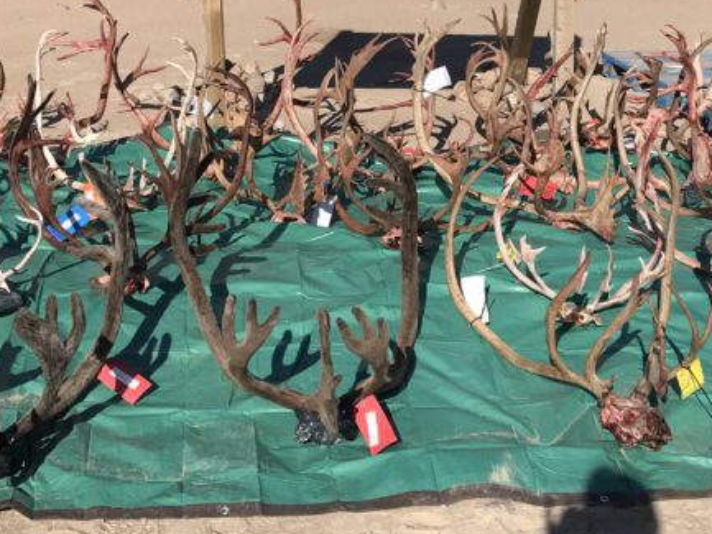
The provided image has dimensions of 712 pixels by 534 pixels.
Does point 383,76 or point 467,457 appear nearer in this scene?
point 467,457

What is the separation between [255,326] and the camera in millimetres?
3334

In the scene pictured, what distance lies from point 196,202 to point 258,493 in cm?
220

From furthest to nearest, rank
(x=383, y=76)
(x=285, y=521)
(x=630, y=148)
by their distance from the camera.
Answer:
(x=383, y=76) → (x=630, y=148) → (x=285, y=521)

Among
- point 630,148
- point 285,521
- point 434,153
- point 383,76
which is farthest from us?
point 383,76

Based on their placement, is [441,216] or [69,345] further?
[441,216]

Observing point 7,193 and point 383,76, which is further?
point 383,76

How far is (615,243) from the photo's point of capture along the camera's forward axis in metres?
4.81

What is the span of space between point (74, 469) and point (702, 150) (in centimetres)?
290

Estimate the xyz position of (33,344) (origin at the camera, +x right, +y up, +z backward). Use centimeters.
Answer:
(-88, -21, -321)

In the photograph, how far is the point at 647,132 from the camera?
4348mm

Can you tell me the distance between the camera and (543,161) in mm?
4788

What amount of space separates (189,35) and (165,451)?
621 centimetres

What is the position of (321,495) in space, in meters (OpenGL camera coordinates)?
(-0.09, -0.61, -3.20)

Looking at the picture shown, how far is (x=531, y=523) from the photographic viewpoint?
3105mm

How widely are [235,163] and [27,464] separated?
2.54 m

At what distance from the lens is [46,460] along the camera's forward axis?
3.33 metres

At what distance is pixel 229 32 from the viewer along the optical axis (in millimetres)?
9085

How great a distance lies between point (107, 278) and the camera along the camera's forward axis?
4.22 m

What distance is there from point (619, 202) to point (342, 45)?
466 centimetres

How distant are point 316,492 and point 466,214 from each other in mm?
2133

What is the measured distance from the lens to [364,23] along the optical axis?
9780mm

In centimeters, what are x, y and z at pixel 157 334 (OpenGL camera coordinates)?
(-68, -23, -402)
